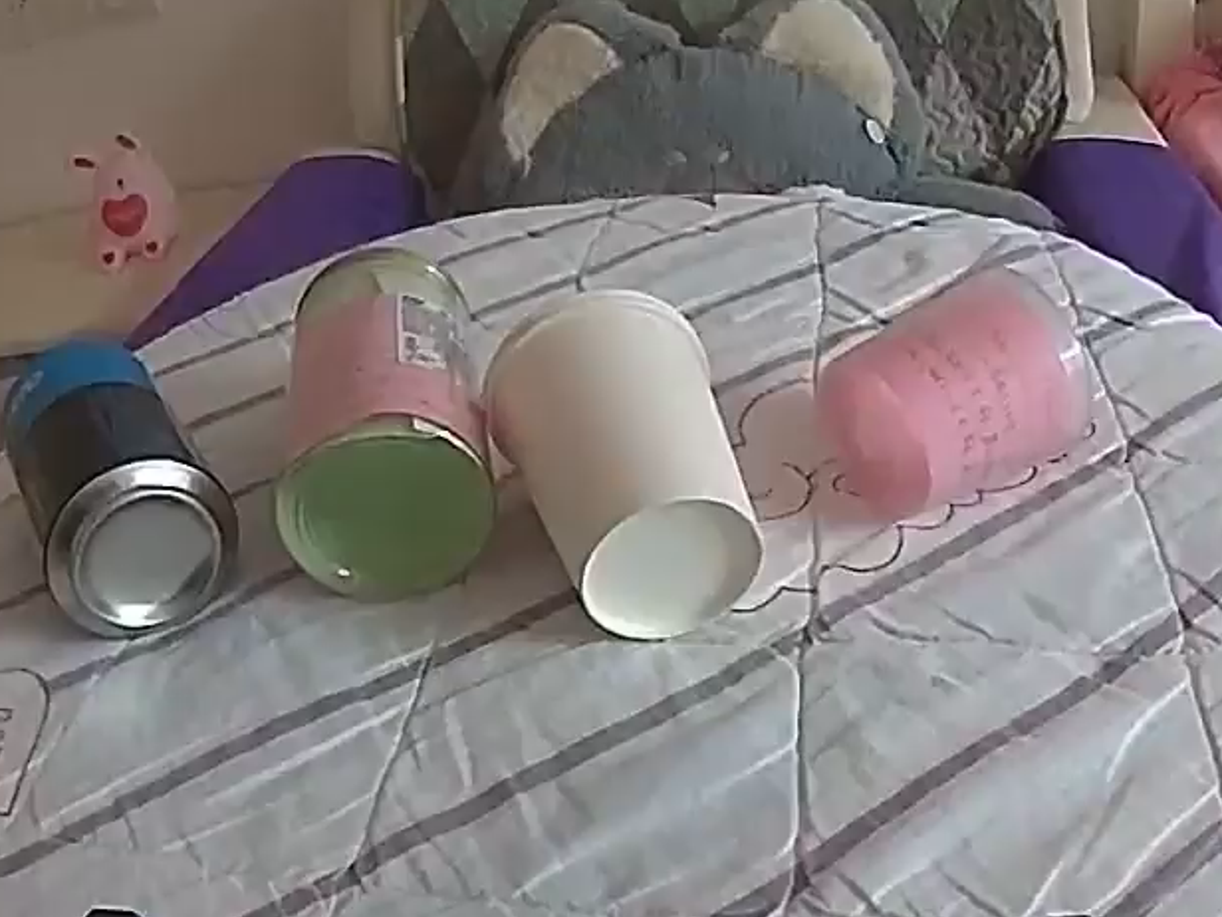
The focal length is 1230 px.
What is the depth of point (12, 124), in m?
1.49
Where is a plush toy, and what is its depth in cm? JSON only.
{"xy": [127, 185], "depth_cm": 131.6}
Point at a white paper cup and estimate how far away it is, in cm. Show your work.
Location: (602, 401)
Endpoints: (557, 309), (717, 615)
Size in pixels = √((717 - 557)² + (615 - 309)²) = 345 px
Physical size ≈ 10.7 cm
Depth = focal length × physical size / size in pixels = 1230 × 10.7 / 345 = 38.1 cm
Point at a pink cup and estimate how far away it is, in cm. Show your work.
Location: (965, 392)
Endpoints: (909, 311), (1002, 482)
Size in pixels = √((1002 - 909)² + (482 - 311)²) = 195 px
Physical size ≈ 6.0 cm
Depth = focal length × physical size / size in pixels = 1230 × 6.0 / 195 = 37.8 cm
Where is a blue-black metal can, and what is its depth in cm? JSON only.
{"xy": [127, 509], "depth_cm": 35.8}
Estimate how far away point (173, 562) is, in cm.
37.7
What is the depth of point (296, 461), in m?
0.35
